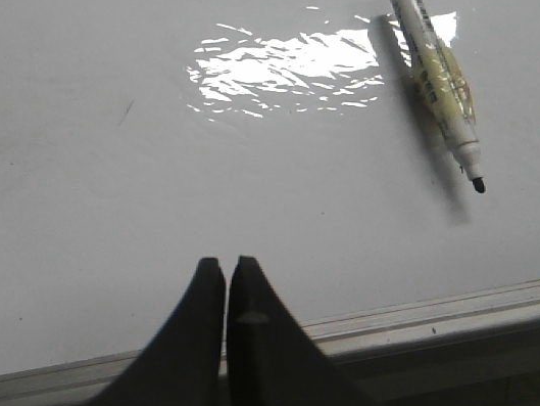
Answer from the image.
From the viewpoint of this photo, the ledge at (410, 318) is 23.5 centimetres away.
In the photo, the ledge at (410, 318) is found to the right of the gripper.
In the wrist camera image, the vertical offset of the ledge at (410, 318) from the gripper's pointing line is 8.4 centimetres down.
